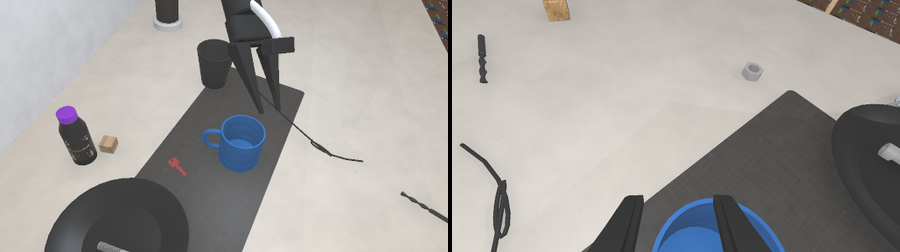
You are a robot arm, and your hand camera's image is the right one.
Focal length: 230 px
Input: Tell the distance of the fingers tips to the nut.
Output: Approximately 28.5 centimetres
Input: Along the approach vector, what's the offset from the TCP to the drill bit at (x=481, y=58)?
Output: Approximately 23.7 centimetres
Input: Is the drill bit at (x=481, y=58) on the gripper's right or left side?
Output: Left
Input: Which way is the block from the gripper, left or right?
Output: Left
